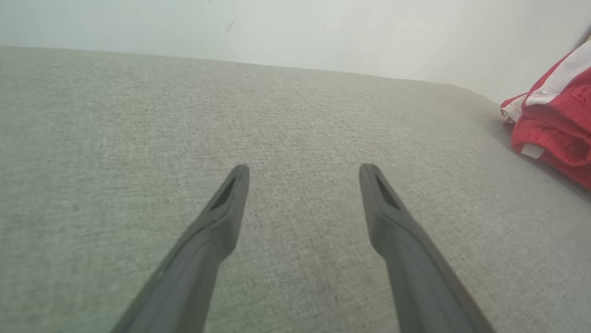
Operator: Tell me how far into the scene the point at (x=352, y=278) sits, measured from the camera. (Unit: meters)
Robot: 0.120
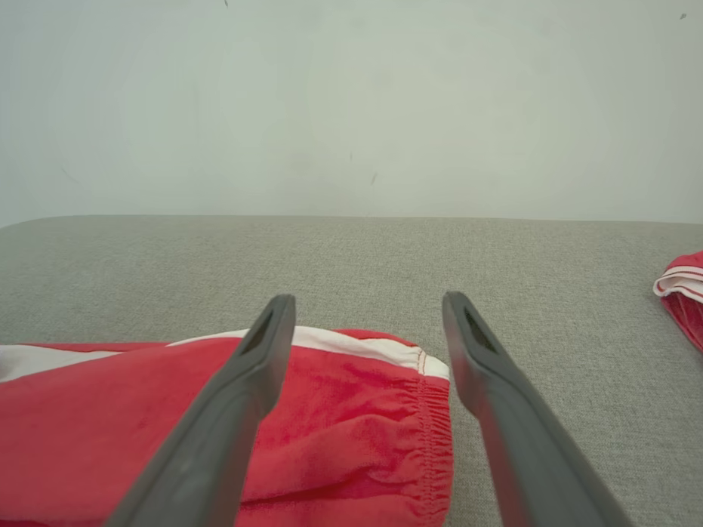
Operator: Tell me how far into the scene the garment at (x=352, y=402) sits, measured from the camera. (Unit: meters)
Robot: 0.166
